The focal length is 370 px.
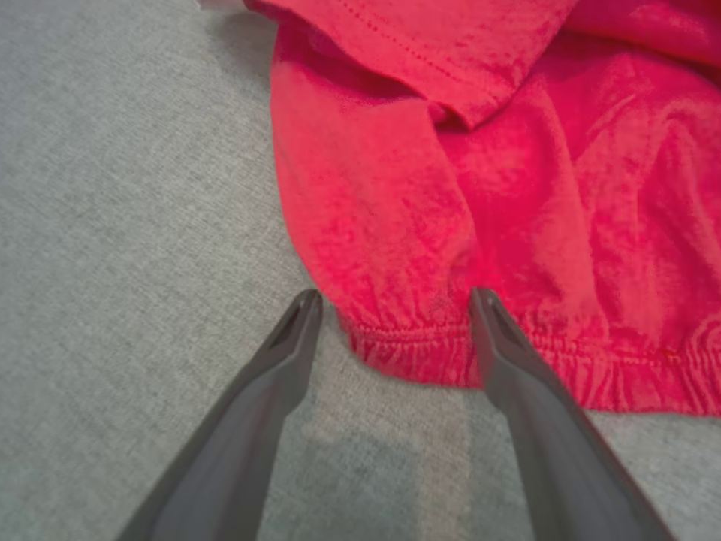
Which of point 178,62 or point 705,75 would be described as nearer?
point 705,75

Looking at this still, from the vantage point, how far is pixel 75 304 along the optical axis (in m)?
0.122

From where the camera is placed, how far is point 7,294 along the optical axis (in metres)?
0.126

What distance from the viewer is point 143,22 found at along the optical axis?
16.9 centimetres

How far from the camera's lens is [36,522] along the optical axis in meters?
0.105

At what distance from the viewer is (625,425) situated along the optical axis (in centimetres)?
9.6

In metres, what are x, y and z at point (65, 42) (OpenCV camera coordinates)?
(-0.135, -0.104, 0.168)

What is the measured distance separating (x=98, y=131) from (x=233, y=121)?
0.176ft

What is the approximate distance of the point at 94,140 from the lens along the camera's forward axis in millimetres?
144

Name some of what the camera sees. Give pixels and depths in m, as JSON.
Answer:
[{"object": "gathered elastic hem", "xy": [576, 368], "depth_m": 0.097}]

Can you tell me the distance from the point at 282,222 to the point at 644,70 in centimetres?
13.5

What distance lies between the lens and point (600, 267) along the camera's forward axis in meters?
0.103

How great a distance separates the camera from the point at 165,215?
130 millimetres

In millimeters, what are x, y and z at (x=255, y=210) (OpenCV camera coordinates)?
(-36, -20, 128)

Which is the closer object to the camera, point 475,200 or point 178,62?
point 475,200

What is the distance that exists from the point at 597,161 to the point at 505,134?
2.9cm

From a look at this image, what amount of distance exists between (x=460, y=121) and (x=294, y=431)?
0.104 metres
